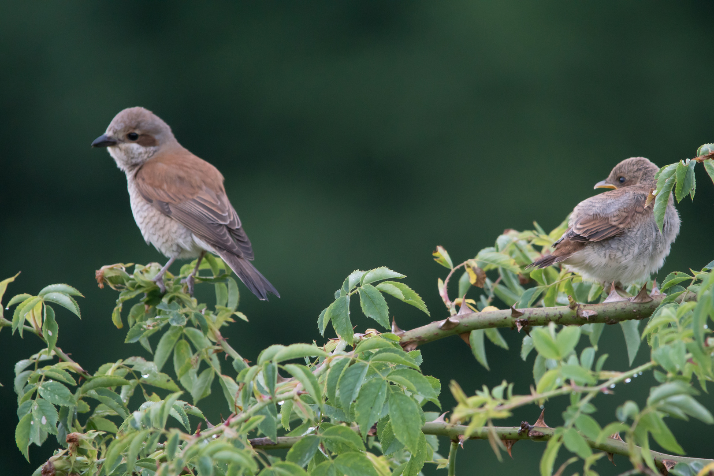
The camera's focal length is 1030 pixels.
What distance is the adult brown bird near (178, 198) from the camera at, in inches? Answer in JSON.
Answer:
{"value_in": 27.4}
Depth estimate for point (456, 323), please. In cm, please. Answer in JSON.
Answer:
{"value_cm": 38.0}
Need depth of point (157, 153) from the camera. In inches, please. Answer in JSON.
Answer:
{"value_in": 30.0}
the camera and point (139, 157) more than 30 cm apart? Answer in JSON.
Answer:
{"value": true}
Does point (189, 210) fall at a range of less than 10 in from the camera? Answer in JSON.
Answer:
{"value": false}
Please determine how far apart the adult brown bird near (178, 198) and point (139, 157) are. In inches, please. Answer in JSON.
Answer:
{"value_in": 3.0}
